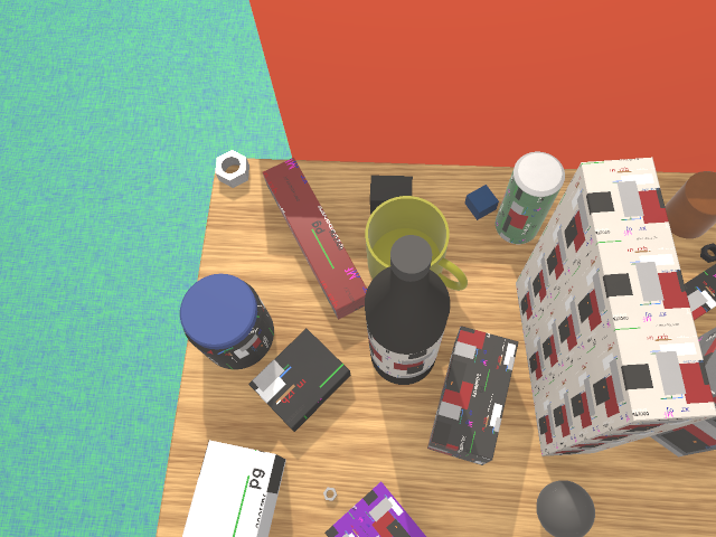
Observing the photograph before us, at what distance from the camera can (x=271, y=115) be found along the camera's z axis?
1732 mm

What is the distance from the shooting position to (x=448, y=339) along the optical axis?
2.449 feet

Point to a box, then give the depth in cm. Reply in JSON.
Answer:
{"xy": [473, 396], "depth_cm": 64.6}

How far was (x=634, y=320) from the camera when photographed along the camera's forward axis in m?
0.456

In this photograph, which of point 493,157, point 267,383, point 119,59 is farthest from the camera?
point 119,59

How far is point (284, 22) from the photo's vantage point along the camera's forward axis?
1.062m

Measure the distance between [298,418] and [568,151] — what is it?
37.17 inches

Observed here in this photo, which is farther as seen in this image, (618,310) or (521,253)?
(521,253)

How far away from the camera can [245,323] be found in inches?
25.88

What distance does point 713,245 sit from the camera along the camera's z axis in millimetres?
761

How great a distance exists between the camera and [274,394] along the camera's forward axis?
70.5cm

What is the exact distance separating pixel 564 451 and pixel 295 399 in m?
0.283

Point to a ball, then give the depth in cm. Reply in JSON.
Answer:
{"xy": [565, 509], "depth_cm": 62.4}

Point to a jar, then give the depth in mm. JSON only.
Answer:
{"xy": [227, 321], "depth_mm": 659}

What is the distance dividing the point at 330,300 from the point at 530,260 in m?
0.225

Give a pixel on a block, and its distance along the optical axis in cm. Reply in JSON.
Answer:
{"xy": [481, 201], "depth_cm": 78.3}

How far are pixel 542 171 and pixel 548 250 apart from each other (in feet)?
0.329

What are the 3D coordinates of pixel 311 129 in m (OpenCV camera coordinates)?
(-0.098, -0.293, 1.354)

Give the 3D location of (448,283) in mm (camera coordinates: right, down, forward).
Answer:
(104, 17, 743)

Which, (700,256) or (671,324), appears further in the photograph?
(700,256)

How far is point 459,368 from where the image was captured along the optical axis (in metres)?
0.657
